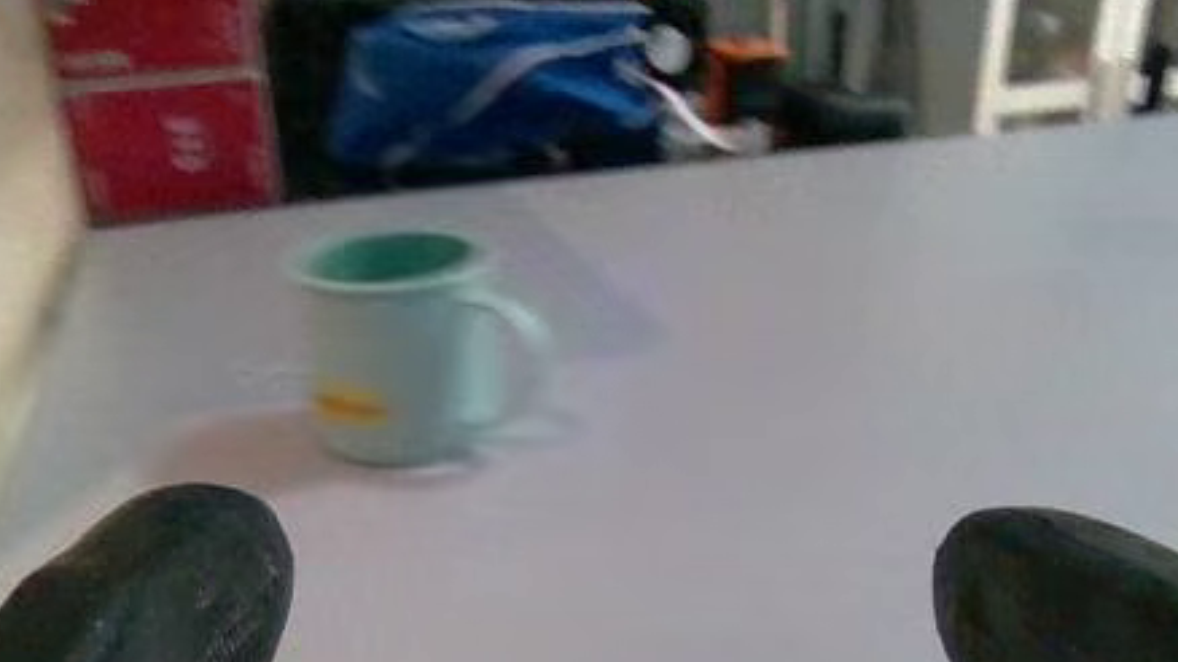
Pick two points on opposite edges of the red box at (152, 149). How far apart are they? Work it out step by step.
Real size ≈ 14.9 cm
Opposite edges: (80, 159), (272, 134)
Apparent size = √((272 - 80)² + (159 - 134)²) = 194 px
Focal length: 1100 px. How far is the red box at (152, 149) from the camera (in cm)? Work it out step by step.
Depth = focal length × real size / apparent size = 1100 × 14.9 / 194 = 84.5 cm
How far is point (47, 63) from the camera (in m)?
0.811
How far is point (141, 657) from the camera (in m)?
0.072
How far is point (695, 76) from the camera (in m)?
1.069
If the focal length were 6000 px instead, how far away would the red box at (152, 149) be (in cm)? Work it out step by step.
Depth = focal length × real size / apparent size = 6000 × 14.9 / 194 = 460.8 cm
